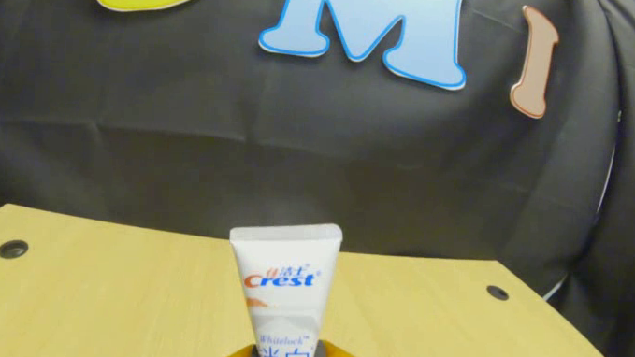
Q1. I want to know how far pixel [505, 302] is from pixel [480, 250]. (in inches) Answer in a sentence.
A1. That's roughly 10.0 in.

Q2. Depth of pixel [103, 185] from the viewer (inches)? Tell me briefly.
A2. About 20.2 in.

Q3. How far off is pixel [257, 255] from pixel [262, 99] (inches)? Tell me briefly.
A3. approx 20.0 in

